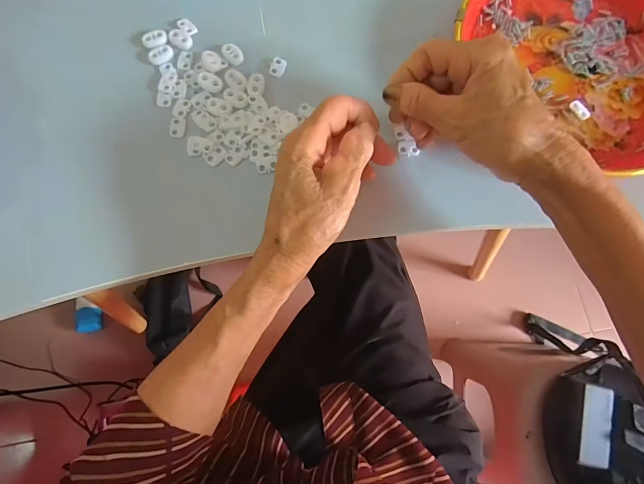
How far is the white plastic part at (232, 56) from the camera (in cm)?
32.4
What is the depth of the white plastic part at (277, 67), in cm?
32.5
